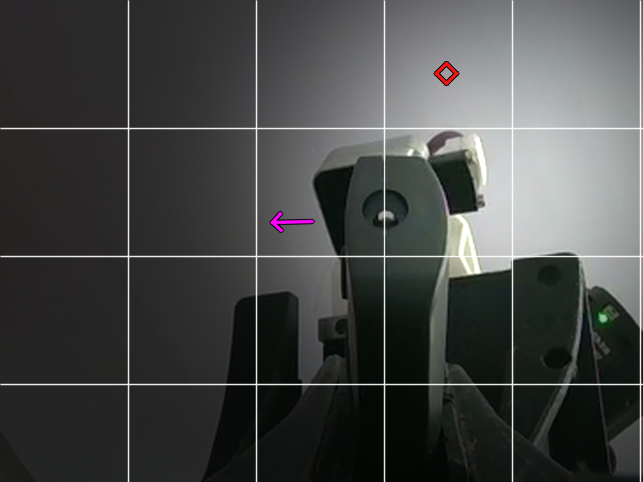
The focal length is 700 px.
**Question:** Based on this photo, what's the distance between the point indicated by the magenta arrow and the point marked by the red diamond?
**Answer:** ~234 mm

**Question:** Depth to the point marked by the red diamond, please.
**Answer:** It's roughly 716 mm from the lens.

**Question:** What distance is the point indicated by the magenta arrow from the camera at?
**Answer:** Depth: 728 mm.

